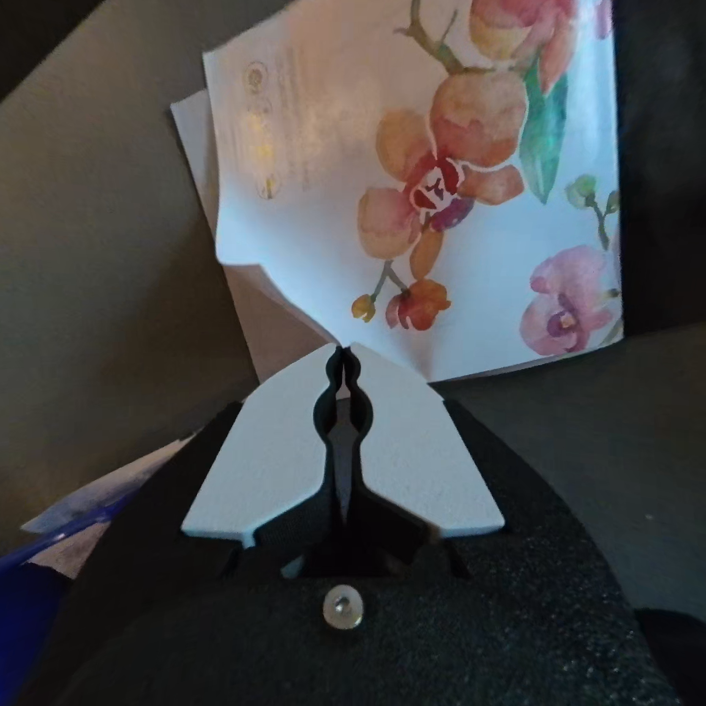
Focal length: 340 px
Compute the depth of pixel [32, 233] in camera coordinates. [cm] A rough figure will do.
21 cm or so.
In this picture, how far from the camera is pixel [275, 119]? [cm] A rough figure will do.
Approximately 17 cm.
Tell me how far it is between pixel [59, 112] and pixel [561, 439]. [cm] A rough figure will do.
Roughly 32 cm.
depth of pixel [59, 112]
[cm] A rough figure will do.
Its depth is about 19 cm.
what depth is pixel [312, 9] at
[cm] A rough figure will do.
I'd say 16 cm.
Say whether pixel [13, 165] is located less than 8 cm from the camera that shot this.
No.
